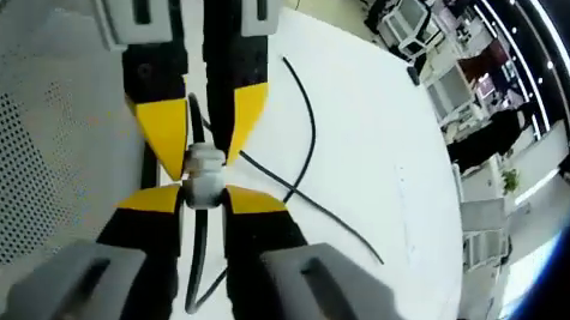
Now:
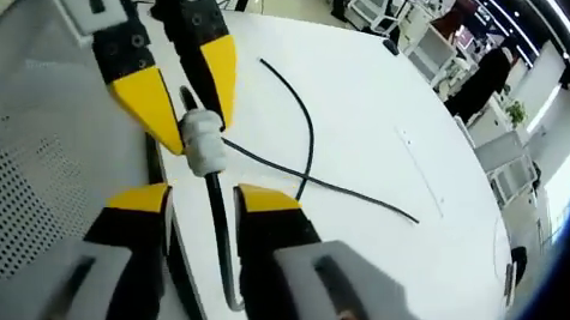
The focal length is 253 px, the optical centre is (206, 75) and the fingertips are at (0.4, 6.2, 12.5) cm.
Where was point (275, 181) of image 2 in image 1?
[264, 186]
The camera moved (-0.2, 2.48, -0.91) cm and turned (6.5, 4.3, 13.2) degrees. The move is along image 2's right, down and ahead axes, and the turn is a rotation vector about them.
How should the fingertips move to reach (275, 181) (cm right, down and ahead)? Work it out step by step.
Match in image 1: (264, 186)
Lens distortion: large, but it has little effect on this depth
Without the rotation = (264, 186) rotated by (-6.5, -4.3, -13.2) degrees = (275, 204)
Parallax in y = 204 - 181 = 23 px
Pixels from centre = 204 - 75 = 129 px
Depth = (focal length * move down - pixels from centre * move ahead) / parallax = (253 * 2.48 - 129 * (-0.91)) / 23 = (627.44 - (-117.39)) / 23 = 744.83 / 23 = 32.4 cm
Right of the camera ~ 9.6 cm
Down from the camera ~ 14.9 cm
From the fingertips = (right, down, depth) - fingertips = (9.6, 14.9, 32.4) - (0.4, 6.2, 12.5) = (9.2, 8.7, 19.9) cm
Would closing now pinch that exact spot? no
